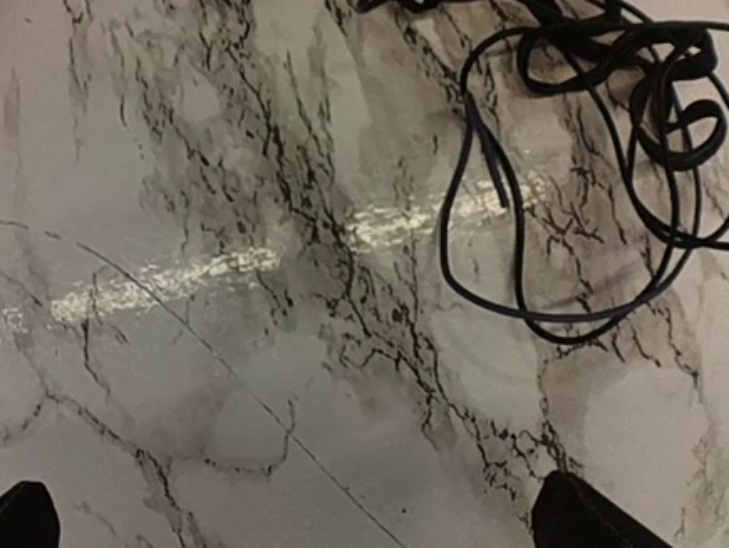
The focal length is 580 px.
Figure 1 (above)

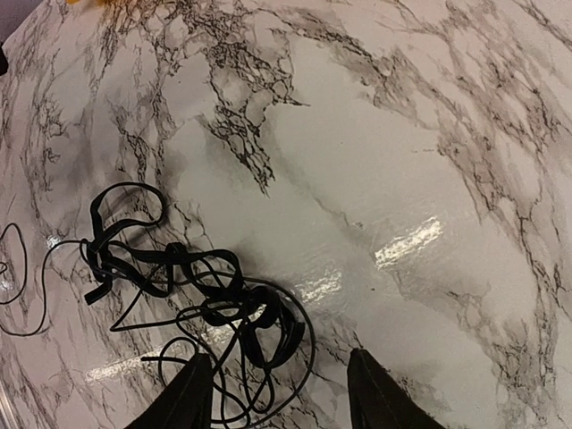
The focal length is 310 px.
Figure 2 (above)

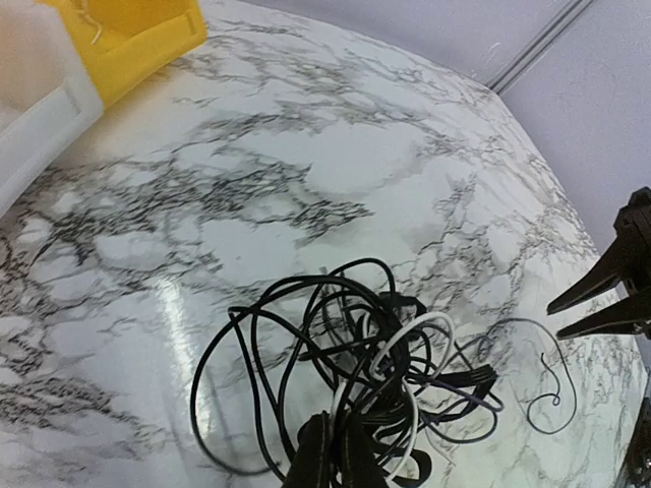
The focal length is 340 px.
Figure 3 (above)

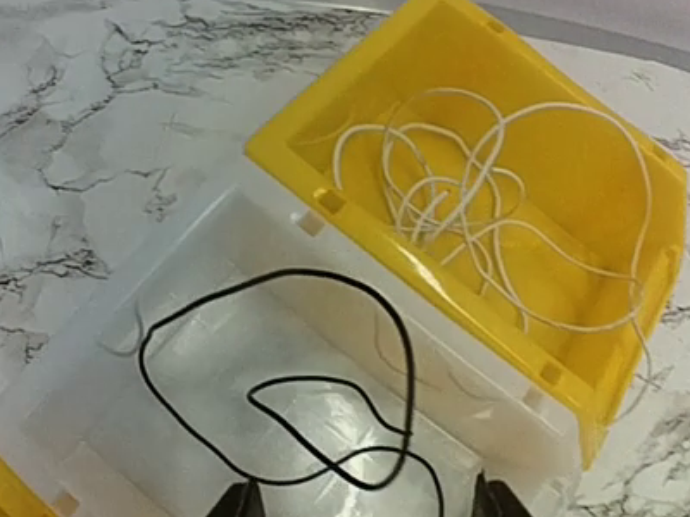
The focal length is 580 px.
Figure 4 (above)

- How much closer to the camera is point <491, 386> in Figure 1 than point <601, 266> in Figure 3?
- 23 millimetres
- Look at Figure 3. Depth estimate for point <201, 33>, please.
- 214 millimetres
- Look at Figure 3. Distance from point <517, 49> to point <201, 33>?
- 708 millimetres
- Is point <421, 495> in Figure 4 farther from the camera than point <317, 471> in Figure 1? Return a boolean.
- true
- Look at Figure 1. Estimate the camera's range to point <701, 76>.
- 122 millimetres
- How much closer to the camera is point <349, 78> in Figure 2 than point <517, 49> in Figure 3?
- 432 millimetres
